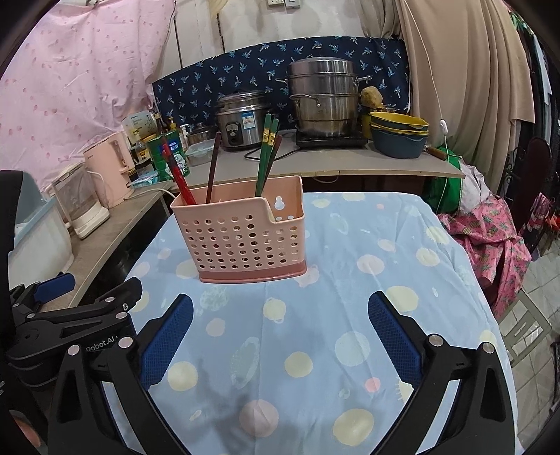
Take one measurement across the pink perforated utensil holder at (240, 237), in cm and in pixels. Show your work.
Physical span ≈ 15.8 cm
Edge pixels: (234, 182), (246, 282)
Span in the image = sqrt((246 - 234)^2 + (282 - 182)^2) = 101 px
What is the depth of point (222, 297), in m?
0.322
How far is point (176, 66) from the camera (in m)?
0.902
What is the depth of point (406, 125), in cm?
55.9
